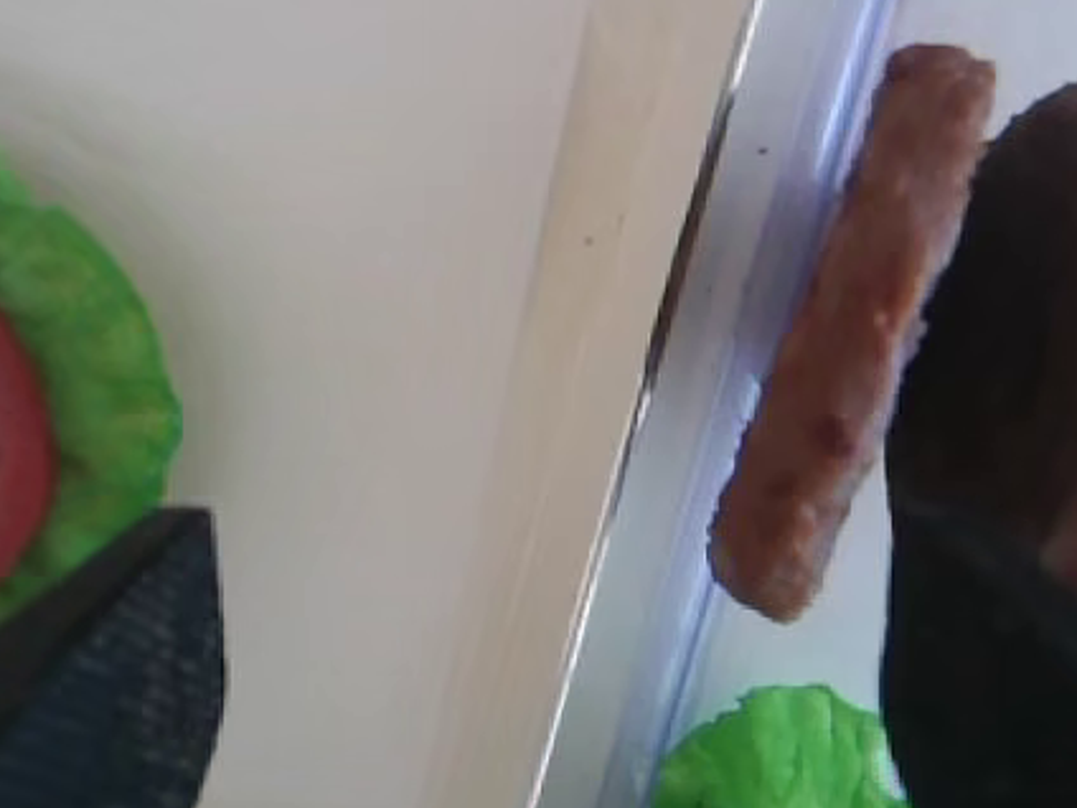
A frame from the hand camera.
Question: Pushing the meat patty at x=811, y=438 from its left side in the image, would it travel toward the middle or the edge of the photo?
Options: the middle | the edge
Answer: the edge

Question: If you stood opposite the camera facing the lens, which side is the meat patty on, left or right?
Options: left | right
Answer: left

